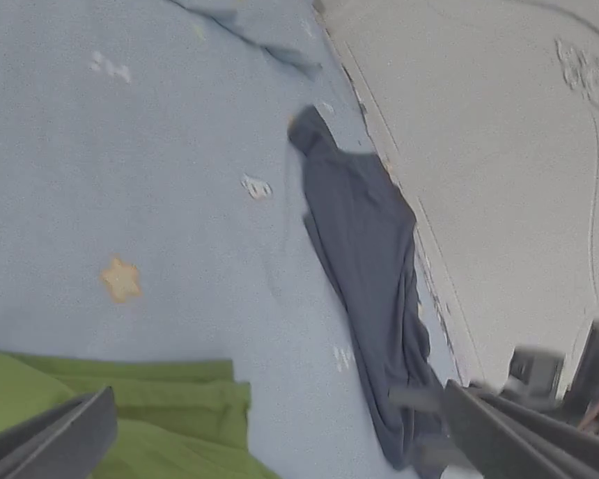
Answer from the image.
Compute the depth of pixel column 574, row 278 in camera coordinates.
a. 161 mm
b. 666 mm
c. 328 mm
b
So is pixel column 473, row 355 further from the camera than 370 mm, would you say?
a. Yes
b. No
a
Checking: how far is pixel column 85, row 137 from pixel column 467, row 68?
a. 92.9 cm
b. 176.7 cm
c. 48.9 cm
a
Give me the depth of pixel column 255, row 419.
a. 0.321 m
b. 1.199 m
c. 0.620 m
a
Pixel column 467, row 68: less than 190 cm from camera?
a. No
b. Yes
b
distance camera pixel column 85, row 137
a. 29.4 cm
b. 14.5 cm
a
